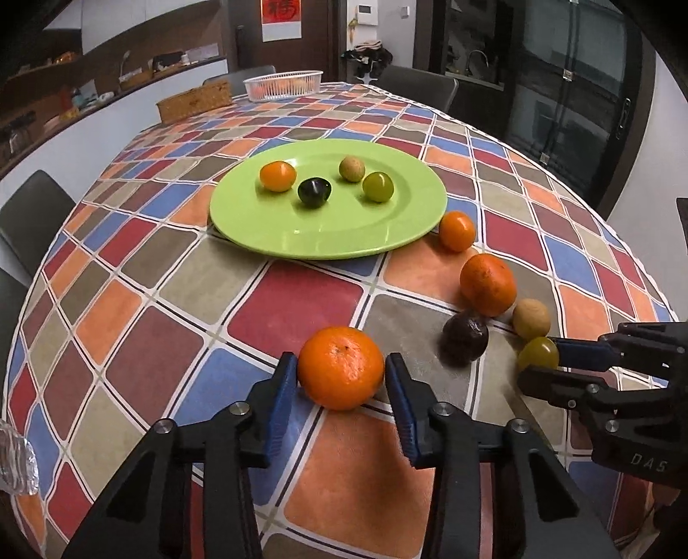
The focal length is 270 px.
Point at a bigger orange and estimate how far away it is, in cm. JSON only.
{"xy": [488, 284], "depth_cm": 13.7}
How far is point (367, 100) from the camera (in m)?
0.57
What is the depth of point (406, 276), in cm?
17.8
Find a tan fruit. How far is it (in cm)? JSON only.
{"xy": [531, 321], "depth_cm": 13.1}
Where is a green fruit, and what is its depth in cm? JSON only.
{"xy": [378, 187], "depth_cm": 21.3}
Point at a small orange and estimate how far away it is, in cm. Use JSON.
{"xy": [340, 361], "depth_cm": 10.6}
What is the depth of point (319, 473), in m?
0.10
